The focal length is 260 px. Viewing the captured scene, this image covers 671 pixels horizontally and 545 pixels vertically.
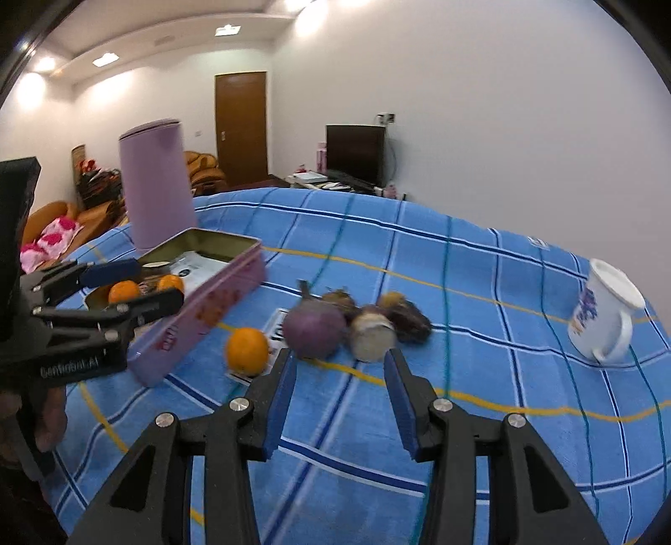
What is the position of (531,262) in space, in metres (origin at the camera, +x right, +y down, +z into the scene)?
(0.269, -0.037, 0.285)

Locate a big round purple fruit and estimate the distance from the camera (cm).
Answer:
(315, 328), 18.9 cm

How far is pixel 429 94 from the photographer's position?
3.789ft

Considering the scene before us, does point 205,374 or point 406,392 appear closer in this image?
point 406,392

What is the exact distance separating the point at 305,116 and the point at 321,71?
2.122ft

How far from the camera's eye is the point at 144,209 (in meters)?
0.32

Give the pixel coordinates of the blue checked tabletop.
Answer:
(482, 294)

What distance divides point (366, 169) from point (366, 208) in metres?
1.55

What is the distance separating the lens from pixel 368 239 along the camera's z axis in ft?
1.16

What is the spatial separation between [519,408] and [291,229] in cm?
36.8

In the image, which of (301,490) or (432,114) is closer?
(301,490)

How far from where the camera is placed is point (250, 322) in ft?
0.80

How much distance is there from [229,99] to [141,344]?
450.6 centimetres

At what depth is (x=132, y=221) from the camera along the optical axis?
0.33 m

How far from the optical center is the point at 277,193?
0.42m

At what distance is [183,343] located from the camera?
0.644ft

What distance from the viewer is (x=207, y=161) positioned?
3.05 metres

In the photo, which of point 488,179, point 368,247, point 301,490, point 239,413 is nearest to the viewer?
point 239,413

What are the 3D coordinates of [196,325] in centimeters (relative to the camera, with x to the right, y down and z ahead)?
(-13.1, 3.3, 20.9)
